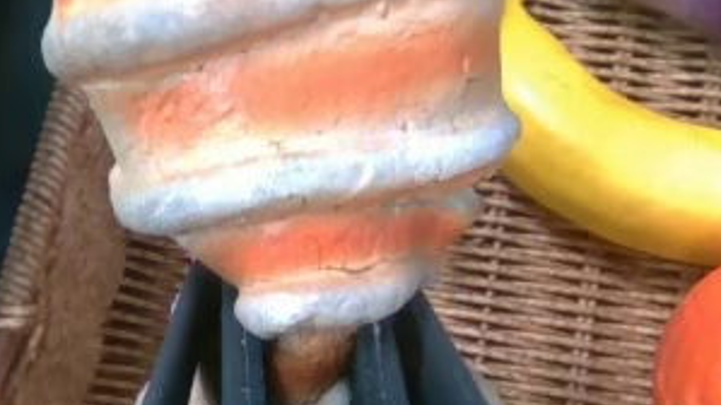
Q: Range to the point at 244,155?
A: 4 inches
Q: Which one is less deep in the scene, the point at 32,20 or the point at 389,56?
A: the point at 389,56
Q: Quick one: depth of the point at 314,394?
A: 4 inches
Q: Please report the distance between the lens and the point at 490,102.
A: 4 inches
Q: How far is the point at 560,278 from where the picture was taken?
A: 10 inches
